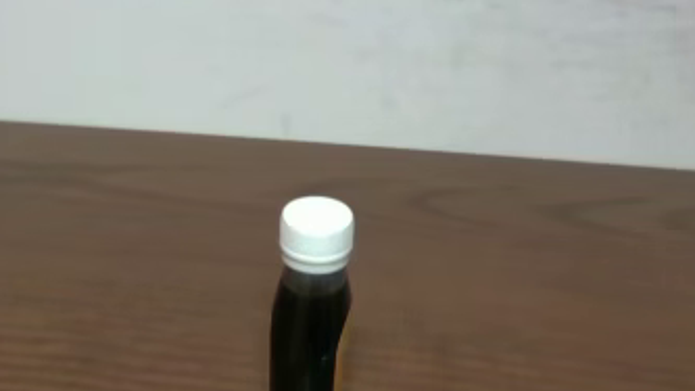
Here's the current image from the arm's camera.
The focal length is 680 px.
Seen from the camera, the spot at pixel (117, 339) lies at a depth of 14.6 in.
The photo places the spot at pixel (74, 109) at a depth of 24.7 in.
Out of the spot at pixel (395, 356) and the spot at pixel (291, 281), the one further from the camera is the spot at pixel (395, 356).
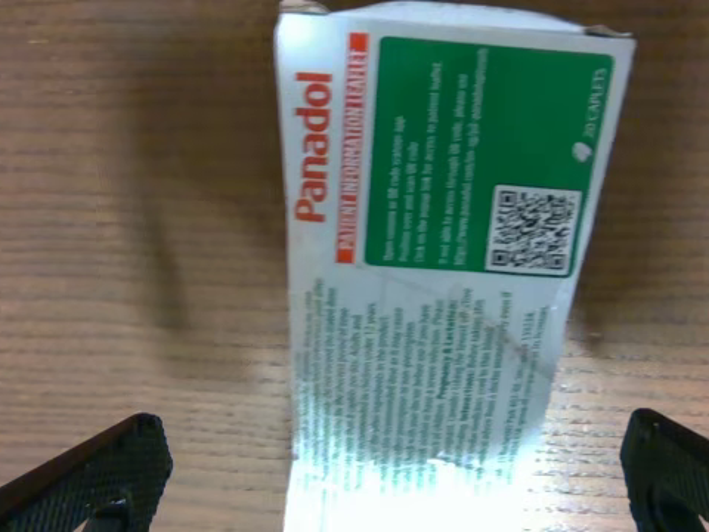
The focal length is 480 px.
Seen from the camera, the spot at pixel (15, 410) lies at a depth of 5.1 in.
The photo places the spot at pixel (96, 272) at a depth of 4.6 in.
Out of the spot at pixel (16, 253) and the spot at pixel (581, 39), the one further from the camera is the spot at pixel (16, 253).
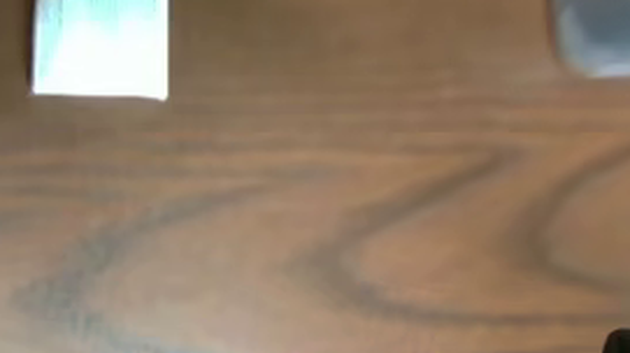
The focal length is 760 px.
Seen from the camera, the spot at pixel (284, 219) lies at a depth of 12.4 in.
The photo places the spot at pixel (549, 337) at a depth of 14.0 in.
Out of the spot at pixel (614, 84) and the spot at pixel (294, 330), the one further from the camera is the spot at pixel (614, 84).
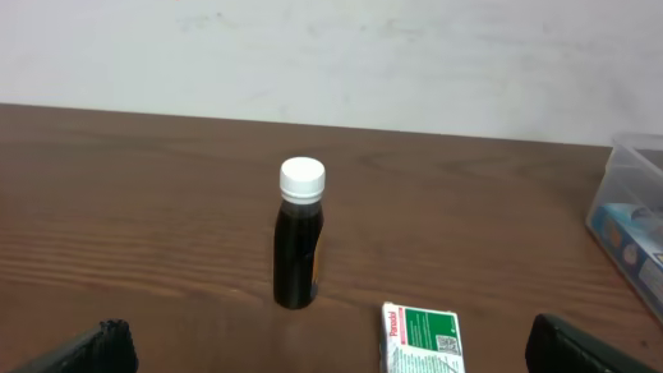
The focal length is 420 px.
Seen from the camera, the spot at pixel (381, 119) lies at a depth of 24.3 in.
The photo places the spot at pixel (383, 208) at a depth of 17.6 in.
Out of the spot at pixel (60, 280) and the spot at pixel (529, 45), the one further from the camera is the spot at pixel (529, 45).
